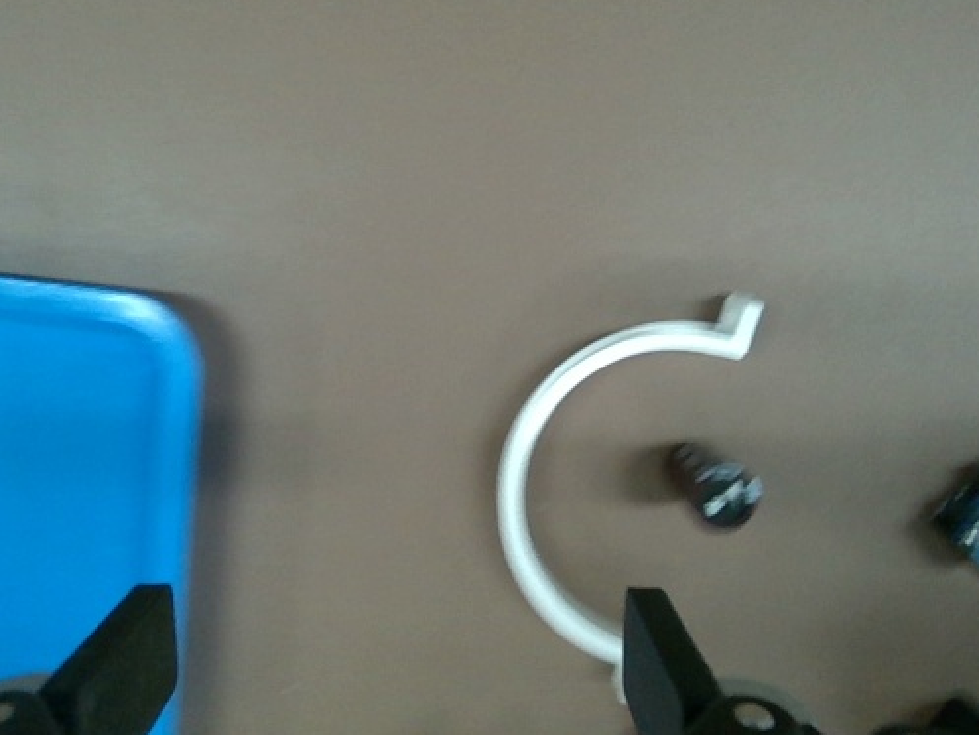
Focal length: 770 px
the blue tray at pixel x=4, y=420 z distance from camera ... 37.5 cm
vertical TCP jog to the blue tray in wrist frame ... up: 0.4 cm
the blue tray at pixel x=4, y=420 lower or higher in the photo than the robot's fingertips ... higher
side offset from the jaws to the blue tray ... left: 20.9 cm
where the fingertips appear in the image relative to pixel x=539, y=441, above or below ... below
